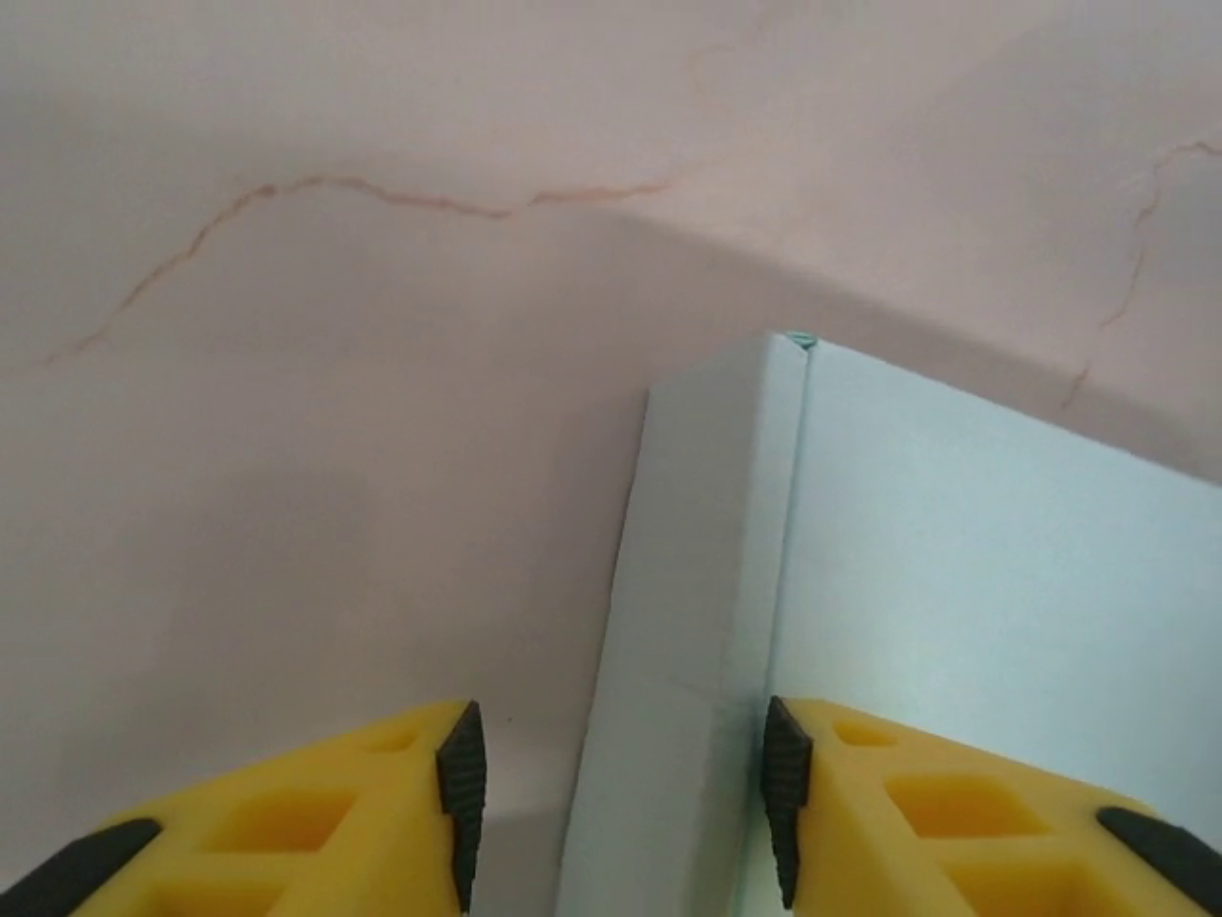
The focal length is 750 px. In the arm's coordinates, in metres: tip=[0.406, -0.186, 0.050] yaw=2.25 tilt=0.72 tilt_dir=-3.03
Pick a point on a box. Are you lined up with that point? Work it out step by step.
Box: pixel (955, 574)
Going straight down, the gripper lands at: (538, 696)
Gap right in the image ≈ 0.053 m
Gap up in the image ≈ 0.019 m
Image right, in the arm's axes = (cos(yaw), sin(yaw)) = (cos(2.25), sin(2.25)) = (-0.628, 0.778)
Image up, in the arm's axes = (-sin(yaw), cos(yaw)) = (-0.778, -0.628)
Move = gap right * image right + gap up * image up = 0.053 * (-0.628, 0.778) + 0.019 * (-0.778, -0.628) = (-0.048, 0.029) m
Target = tip + move = (0.406, -0.186) + (-0.048, 0.029) = (0.358, -0.157) m
Length of the move = sqrt((-0.048)^2 + 0.029^2) = 0.056 m
Lined up (within 0.02 m)? 0.056 >= 0.02, so no
